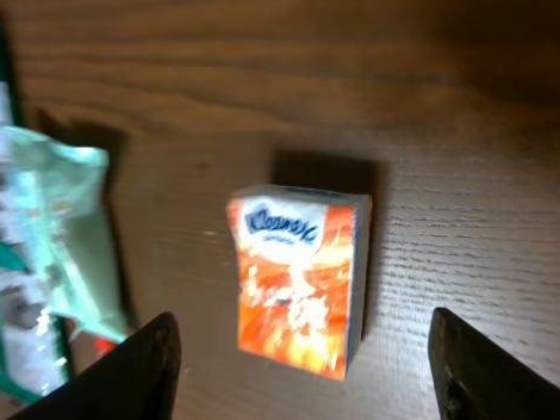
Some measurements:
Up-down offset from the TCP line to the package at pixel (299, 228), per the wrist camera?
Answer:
Up: 0.004 metres.
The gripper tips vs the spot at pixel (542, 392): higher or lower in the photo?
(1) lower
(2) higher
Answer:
(2) higher
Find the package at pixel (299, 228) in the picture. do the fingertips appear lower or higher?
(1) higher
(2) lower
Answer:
(2) lower
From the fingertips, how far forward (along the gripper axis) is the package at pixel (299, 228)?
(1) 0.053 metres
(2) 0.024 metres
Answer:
(1) 0.053 metres
